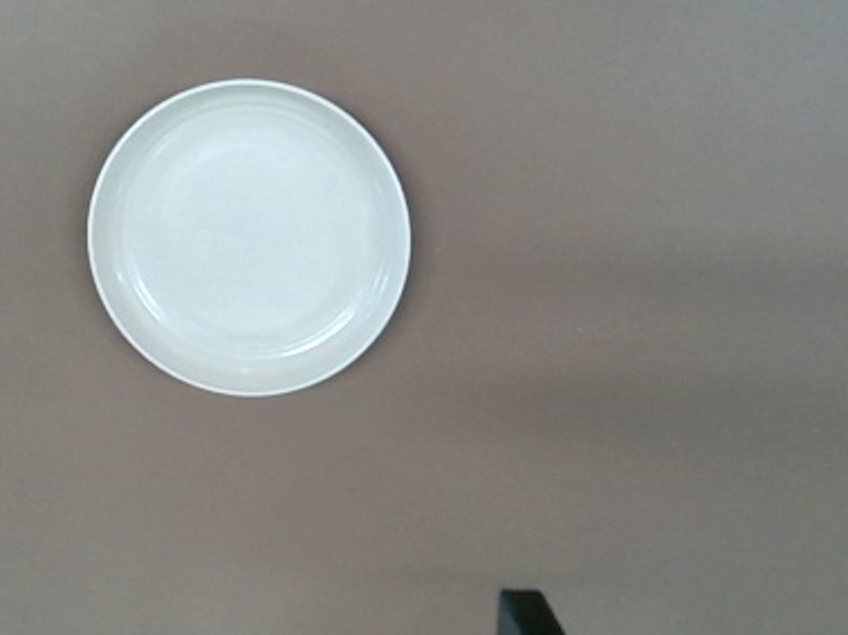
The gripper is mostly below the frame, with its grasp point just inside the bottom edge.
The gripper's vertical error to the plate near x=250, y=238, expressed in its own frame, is 1.9 inches up.
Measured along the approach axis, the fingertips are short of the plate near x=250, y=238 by 15.7 inches.
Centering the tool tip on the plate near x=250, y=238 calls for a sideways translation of 0.9 inches to the left.
